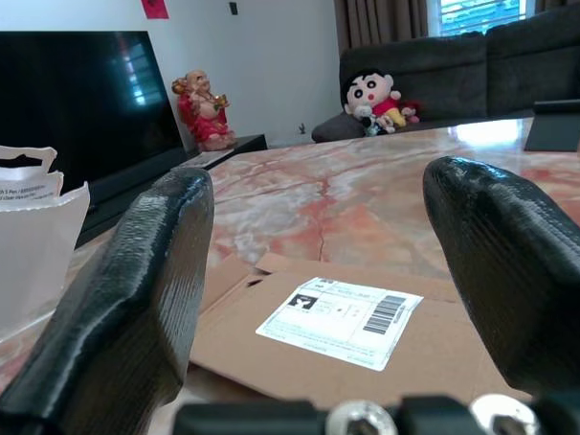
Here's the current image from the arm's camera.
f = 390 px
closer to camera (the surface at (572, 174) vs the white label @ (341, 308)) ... the white label @ (341, 308)
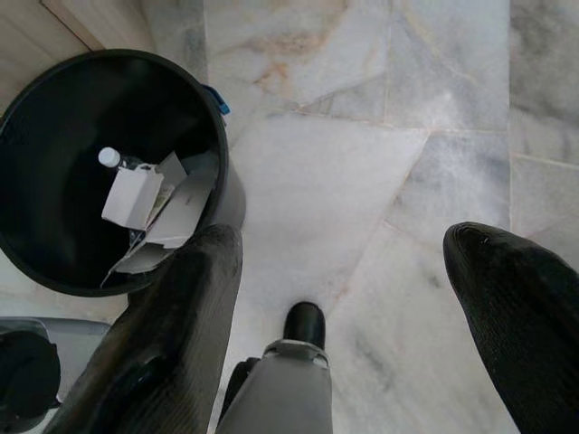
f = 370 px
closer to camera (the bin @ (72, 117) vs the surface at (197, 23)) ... the bin @ (72, 117)
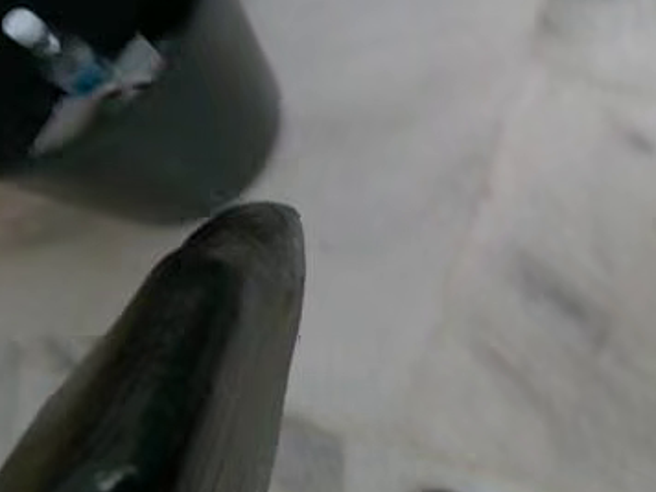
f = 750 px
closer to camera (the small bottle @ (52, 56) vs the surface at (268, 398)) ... the surface at (268, 398)
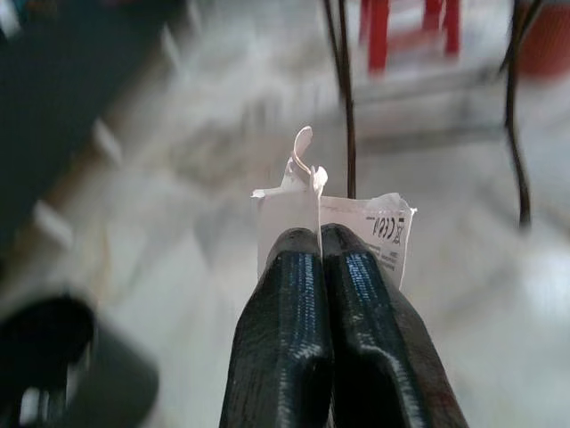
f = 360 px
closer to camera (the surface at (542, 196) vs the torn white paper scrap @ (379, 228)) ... the torn white paper scrap @ (379, 228)
